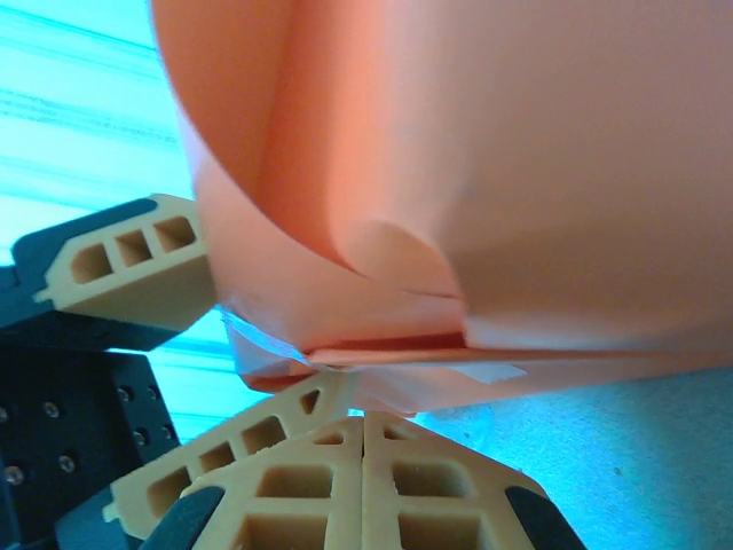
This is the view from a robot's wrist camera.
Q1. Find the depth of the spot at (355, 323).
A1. 6.8 centimetres

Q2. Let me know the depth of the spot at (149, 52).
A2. 62.8 centimetres

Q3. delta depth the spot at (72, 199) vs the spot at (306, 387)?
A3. 50.7 centimetres

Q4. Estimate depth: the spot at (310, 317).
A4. 7.1 centimetres

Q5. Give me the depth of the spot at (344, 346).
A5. 8.0 centimetres

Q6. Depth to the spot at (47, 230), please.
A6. 12.8 centimetres

